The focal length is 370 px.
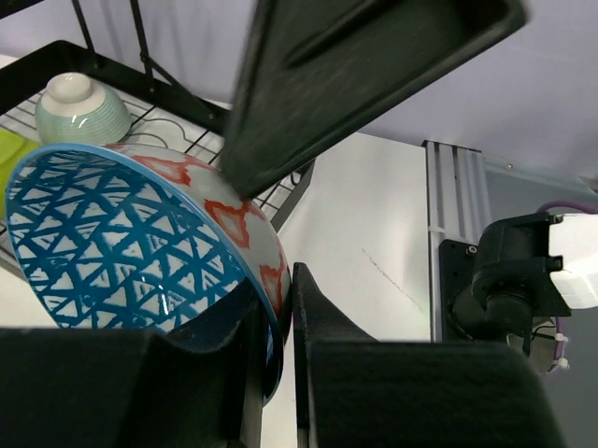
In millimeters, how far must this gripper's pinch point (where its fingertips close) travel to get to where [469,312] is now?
300

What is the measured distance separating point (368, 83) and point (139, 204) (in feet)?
0.36

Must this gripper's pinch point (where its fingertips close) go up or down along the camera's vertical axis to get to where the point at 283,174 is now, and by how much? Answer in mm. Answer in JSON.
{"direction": "up", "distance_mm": 31}

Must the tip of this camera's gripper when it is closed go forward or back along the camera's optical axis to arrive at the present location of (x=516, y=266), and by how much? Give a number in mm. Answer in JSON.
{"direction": "forward", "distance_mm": 144}

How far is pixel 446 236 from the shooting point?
476 millimetres

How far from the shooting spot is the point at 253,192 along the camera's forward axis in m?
0.10

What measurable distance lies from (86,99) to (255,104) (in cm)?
43.6

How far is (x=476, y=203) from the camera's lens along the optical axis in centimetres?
51.5

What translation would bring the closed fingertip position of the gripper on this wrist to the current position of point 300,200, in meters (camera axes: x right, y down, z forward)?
(0.009, -0.052, 0.332)

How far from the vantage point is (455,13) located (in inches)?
3.45

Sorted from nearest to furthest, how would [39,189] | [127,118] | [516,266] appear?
[39,189] → [516,266] → [127,118]

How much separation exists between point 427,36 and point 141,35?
43.6 centimetres

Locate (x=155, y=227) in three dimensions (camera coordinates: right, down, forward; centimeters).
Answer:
(-6.4, 0.0, 16.4)

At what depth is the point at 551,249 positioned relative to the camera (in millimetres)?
284

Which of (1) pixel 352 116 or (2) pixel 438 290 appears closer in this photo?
(1) pixel 352 116

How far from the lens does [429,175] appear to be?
0.54 m

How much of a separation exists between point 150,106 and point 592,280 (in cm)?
53.5

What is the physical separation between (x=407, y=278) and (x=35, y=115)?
1.626ft

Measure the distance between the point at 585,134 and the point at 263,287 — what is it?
61.9 centimetres

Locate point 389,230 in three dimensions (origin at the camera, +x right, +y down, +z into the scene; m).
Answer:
(0.118, 0.005, 0.474)

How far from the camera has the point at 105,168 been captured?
0.432 feet

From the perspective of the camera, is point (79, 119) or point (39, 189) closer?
point (39, 189)

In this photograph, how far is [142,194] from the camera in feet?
0.49

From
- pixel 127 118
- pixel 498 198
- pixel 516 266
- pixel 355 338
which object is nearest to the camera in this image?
pixel 355 338

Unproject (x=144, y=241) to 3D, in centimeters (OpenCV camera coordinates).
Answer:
(-7.0, 0.7, 16.6)

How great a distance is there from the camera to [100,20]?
50.8 cm

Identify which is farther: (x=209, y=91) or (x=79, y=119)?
(x=209, y=91)
